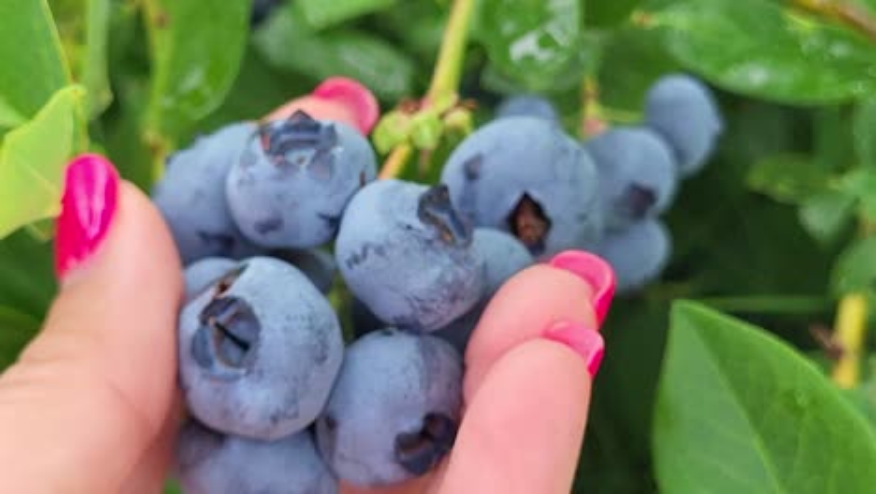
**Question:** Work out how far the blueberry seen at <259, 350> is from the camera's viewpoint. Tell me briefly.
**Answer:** 19.5 centimetres or so.

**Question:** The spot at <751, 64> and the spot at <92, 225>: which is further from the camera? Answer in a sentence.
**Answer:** I'd go with the spot at <751, 64>.

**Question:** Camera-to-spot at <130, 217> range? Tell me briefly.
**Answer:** Somewhere near 20.7 centimetres.

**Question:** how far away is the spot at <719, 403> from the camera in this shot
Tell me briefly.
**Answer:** Depth: 21.4 centimetres.

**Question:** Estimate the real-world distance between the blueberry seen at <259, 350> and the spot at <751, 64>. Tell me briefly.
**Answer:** Estimated: 8.3 centimetres.

